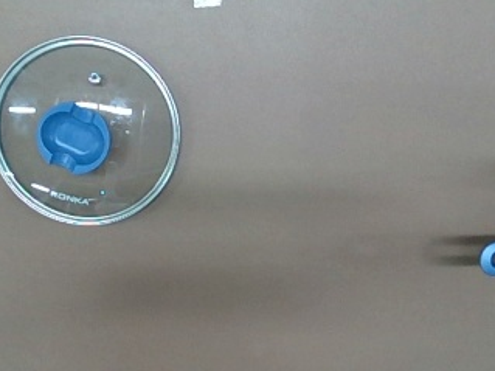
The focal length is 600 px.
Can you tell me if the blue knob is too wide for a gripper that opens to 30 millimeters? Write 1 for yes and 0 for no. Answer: 1
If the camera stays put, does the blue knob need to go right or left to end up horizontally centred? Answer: Right.
